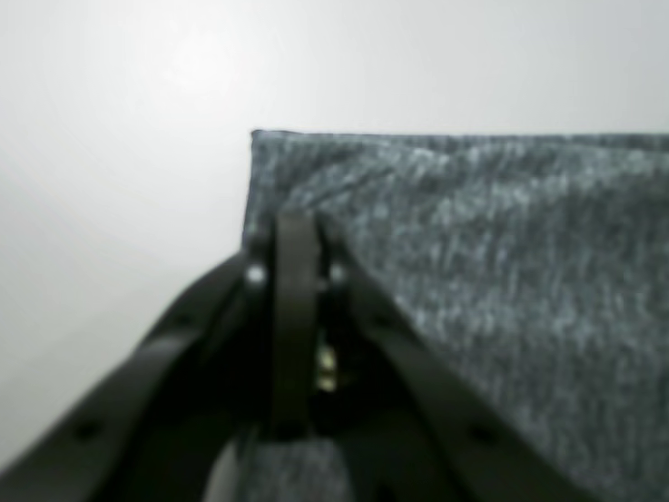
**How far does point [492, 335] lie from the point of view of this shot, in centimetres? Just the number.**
12.7

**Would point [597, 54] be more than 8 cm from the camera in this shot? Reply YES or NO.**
YES

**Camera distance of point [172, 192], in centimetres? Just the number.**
11.4

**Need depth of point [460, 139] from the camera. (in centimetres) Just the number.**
12.6

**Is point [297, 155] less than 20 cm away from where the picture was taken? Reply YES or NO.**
YES

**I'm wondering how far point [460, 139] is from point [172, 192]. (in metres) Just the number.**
0.071

